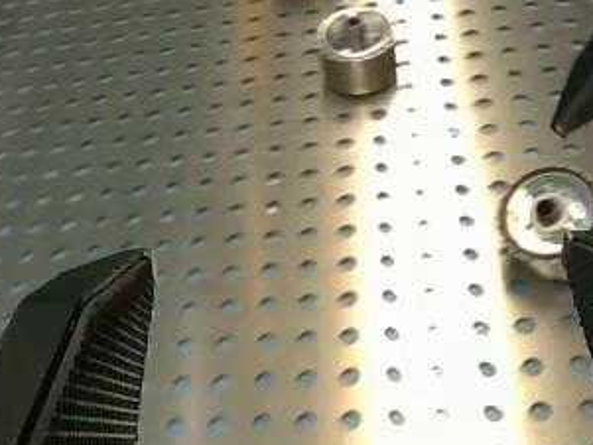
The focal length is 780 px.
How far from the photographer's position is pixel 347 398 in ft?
0.853

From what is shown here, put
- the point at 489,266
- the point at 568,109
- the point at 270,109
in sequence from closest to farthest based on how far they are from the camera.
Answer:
the point at 568,109
the point at 489,266
the point at 270,109

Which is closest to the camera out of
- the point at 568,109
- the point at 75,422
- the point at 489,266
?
the point at 75,422

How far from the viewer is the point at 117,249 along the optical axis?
1.022 feet

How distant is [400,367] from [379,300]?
2.6 cm

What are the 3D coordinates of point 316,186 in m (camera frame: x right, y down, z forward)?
(0.008, -0.015, 0.313)

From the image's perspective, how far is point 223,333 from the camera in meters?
0.281

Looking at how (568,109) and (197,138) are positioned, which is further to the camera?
(197,138)

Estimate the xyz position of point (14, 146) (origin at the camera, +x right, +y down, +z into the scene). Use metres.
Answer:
(-0.129, -0.035, 0.354)

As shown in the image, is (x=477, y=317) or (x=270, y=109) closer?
(x=477, y=317)

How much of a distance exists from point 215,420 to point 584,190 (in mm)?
148

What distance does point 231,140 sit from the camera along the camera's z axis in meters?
0.332

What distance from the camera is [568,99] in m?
0.223

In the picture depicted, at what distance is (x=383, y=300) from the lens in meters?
0.279

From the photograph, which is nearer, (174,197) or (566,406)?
(566,406)

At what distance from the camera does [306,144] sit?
32.8cm

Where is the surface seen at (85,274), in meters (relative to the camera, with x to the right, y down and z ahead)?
(-0.025, 0.006, 0.095)

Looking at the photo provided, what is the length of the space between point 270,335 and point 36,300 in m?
0.195

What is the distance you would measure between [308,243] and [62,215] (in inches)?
4.23

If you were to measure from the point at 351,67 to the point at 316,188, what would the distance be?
0.186ft

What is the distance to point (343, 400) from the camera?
0.260m

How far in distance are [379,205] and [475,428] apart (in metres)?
0.092

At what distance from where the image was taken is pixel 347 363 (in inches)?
10.52
